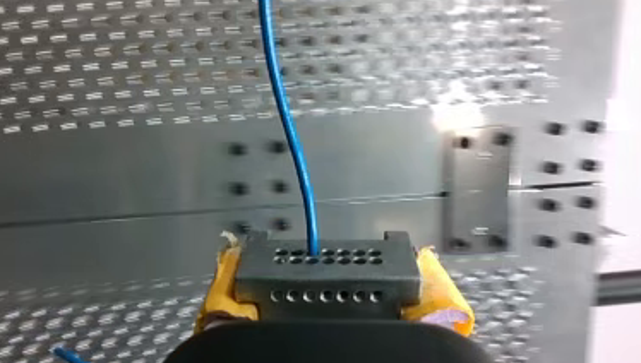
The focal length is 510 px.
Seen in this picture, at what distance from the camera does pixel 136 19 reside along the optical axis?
0.364 m

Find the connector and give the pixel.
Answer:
(328, 274)

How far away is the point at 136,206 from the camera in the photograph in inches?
15.17

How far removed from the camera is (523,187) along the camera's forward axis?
0.405 m

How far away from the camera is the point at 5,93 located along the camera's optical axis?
1.197 feet

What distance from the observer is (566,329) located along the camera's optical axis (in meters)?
0.429

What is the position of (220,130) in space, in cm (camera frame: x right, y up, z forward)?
(-7.4, 3.7, 38.0)

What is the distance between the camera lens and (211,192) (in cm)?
38.8

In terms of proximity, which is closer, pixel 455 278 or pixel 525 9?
pixel 525 9

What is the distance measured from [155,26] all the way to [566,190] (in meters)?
0.332

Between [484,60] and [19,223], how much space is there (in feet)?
1.192

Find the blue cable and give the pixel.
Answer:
(288, 124)

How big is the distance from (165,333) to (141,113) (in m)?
0.171

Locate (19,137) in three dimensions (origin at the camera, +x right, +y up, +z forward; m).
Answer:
(-0.215, 0.031, 0.371)

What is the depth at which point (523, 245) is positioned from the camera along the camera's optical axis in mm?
413

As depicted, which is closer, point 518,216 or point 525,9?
point 525,9

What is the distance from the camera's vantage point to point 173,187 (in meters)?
0.385

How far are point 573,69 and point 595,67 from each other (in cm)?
1.7
